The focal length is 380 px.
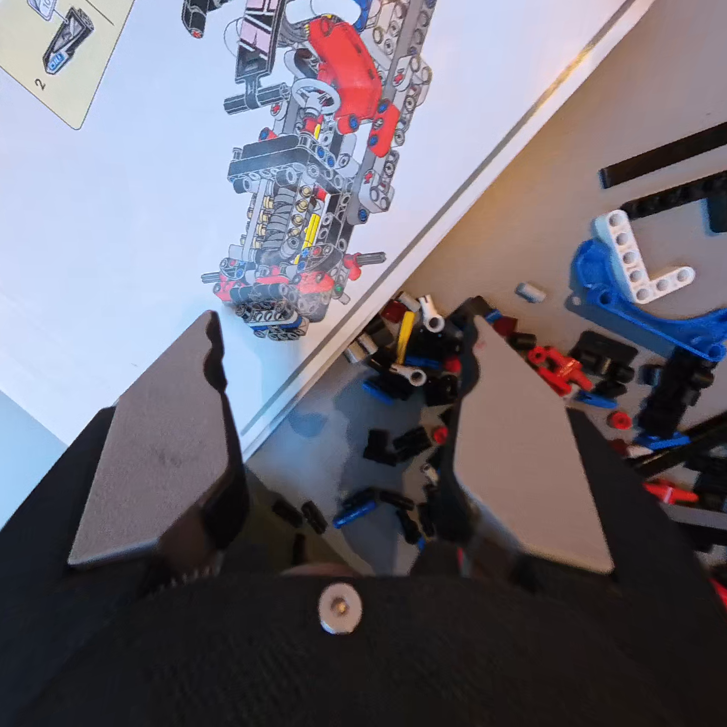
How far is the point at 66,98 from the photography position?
0.418ft

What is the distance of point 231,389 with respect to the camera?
158mm

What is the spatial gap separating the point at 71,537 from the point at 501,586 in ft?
0.220

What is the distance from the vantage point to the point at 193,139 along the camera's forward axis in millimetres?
130

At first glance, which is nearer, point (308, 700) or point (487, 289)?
point (308, 700)

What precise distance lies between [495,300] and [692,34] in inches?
4.53

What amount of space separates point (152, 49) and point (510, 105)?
0.403 feet

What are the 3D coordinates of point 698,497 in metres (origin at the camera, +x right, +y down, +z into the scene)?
(0.151, 0.060, 0.183)

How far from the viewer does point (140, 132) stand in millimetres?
130

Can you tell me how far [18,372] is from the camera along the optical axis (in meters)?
0.164

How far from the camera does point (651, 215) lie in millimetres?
148

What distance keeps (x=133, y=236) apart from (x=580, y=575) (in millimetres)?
171

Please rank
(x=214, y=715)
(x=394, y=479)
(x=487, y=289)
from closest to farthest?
(x=214, y=715), (x=487, y=289), (x=394, y=479)

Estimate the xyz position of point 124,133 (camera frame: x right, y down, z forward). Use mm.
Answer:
(-90, -86, 131)

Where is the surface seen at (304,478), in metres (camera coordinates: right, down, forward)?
(-0.030, 0.055, 0.184)

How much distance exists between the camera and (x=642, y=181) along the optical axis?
0.151 m

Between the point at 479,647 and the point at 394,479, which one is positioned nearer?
the point at 479,647

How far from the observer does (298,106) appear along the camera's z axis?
0.408 feet

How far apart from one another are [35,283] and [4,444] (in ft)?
0.287

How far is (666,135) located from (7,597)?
22.7 centimetres

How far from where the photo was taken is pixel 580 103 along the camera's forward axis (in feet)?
0.471

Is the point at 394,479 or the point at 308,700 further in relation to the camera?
the point at 394,479

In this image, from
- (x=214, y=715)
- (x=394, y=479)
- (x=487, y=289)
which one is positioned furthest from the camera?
(x=394, y=479)
